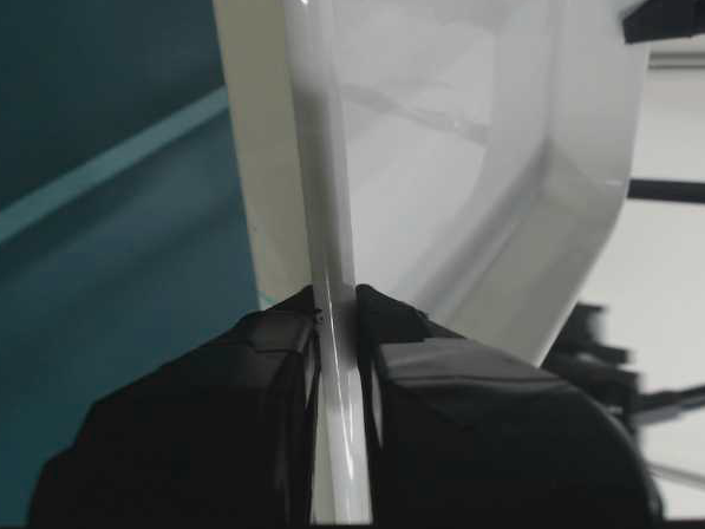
**Question:** Please tell me the depth of the spot at (x=686, y=369) as seen from the camera.
1. 3543 millimeters 2. 896 millimeters 3. 1417 millimeters 4. 2241 millimeters
**Answer:** 3. 1417 millimeters

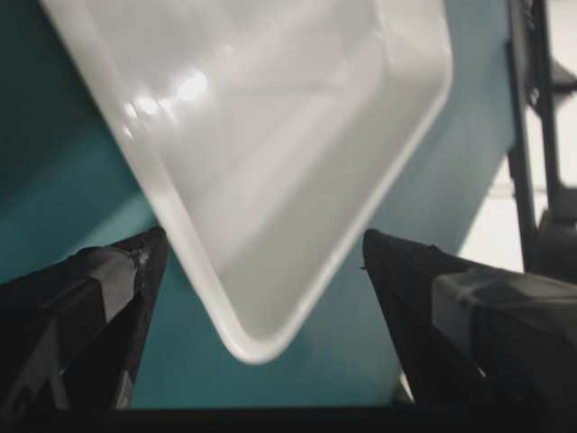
**Question:** Please tell me the depth of the spot at (x=566, y=268) as seen from the camera.
1. 507 millimeters 2. 1203 millimeters 3. 1853 millimeters 4. 781 millimeters
**Answer:** 4. 781 millimeters

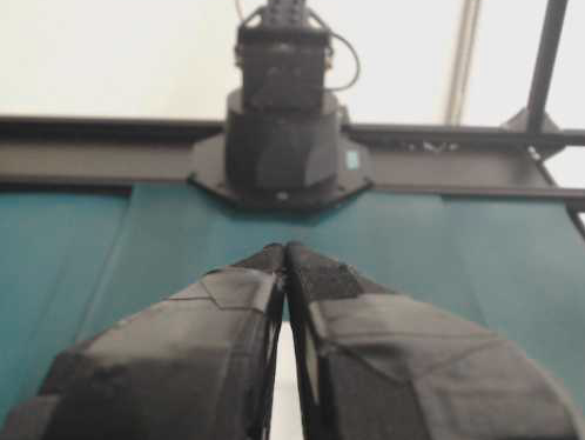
**Question:** Please tell me the depth of the spot at (x=497, y=28) as seen from the camera.
1. 1362 millimeters 2. 3939 millimeters 3. 2316 millimeters
**Answer:** 1. 1362 millimeters

